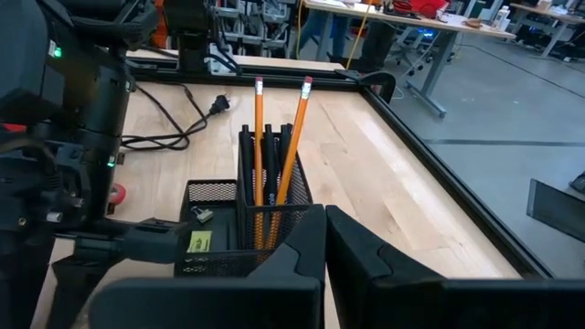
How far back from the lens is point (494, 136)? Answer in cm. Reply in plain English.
256 cm or so.
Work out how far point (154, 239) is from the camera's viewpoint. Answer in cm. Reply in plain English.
19 cm or so.
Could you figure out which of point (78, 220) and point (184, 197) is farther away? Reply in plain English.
Point (184, 197) is farther.
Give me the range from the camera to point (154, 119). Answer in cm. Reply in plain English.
46 cm.
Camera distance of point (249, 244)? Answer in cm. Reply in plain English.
Maybe 26 cm.
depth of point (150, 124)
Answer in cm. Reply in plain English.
The depth is 45 cm.
